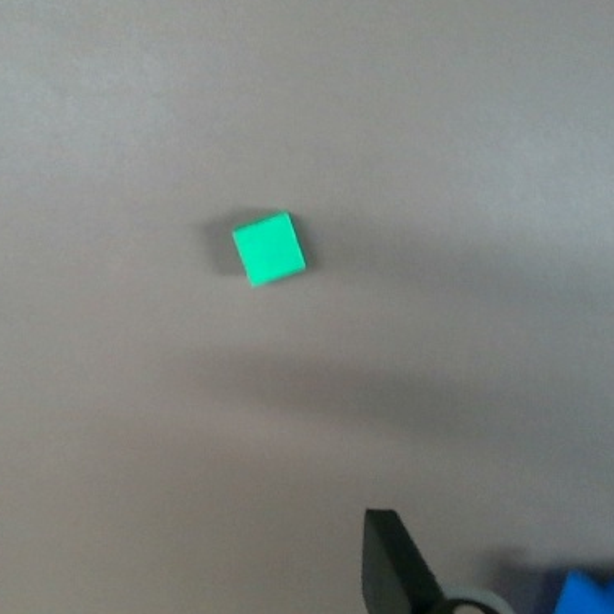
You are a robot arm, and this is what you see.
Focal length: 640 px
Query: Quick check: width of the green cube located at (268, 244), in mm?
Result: About 36 mm across.
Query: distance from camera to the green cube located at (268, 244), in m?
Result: 0.374 m from the camera.
